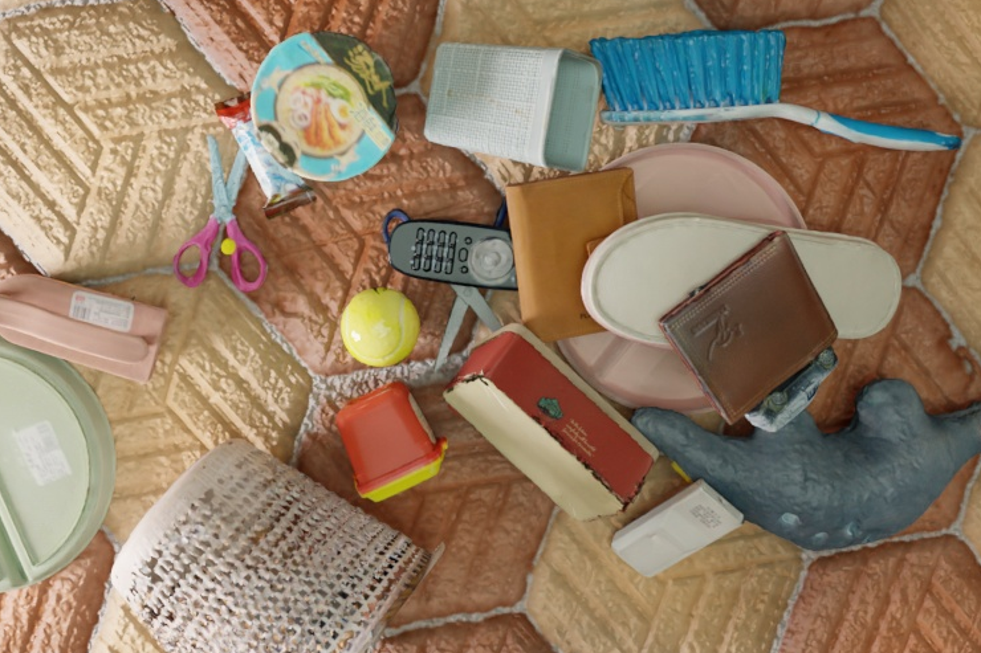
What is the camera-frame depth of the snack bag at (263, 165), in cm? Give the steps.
Edge pixels: (238, 97), (292, 209)
Real span across the line of sight ≈ 10.2 cm
Span in pixels = √((292 - 238)² + (209 - 97)²) = 124 px
Focal length ≈ 1220 px
Distance = focal length · real span / span in pixels = 1220 · 10.2 / 124 = 100.4 cm
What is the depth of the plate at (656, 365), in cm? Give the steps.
Edge pixels: (730, 151), (605, 395)
Real span across the line of sight ≈ 23.1 cm
Span in pixels = √((730 - 605)² + (395 - 151)²) = 274 px
Distance = focal length · real span / span in pixels = 1220 · 23.1 / 274 = 102.9 cm
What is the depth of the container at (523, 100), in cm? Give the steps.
Edge pixels: (430, 83), (597, 115)
Real span across the line of sight ≈ 13.3 cm
Span in pixels = √((597 - 430)² + (115 - 83)²) = 170 px
Distance = focal length · real span / span in pixels = 1220 · 13.3 / 170 = 95.4 cm
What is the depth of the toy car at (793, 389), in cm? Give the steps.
Edge pixels: (754, 427), (838, 360)
Real span across the line of sight ≈ 8.6 cm
Span in pixels = √((838 - 754)² + (427 - 360)²) = 107 px
Distance = focal length · real span / span in pixels = 1220 · 8.6 / 107 = 98.1 cm
